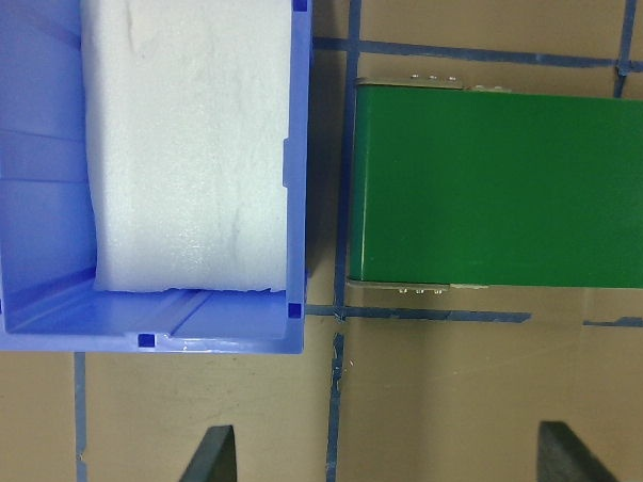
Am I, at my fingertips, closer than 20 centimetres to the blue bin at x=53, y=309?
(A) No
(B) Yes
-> A
